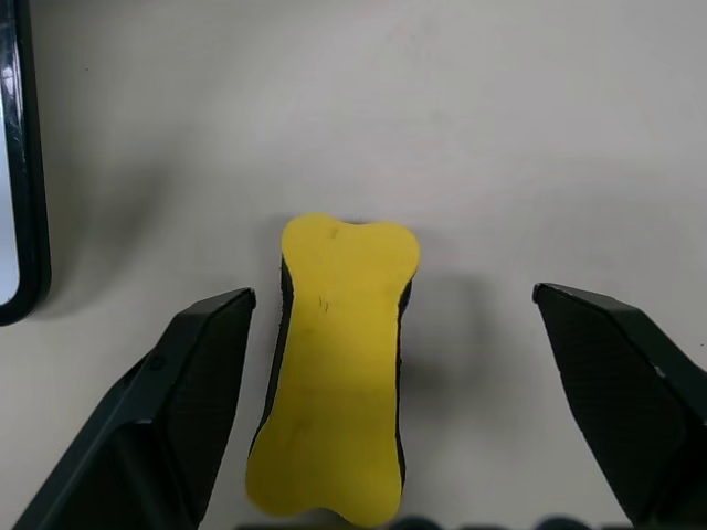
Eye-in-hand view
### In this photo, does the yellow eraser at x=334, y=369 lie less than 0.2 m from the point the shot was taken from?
Yes

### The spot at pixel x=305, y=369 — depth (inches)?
3.9 in

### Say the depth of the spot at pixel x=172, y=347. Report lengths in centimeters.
7.0 cm

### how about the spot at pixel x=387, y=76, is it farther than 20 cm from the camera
No

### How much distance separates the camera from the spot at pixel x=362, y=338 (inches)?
4.1 in

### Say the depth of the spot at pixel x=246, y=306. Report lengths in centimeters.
8.8 cm

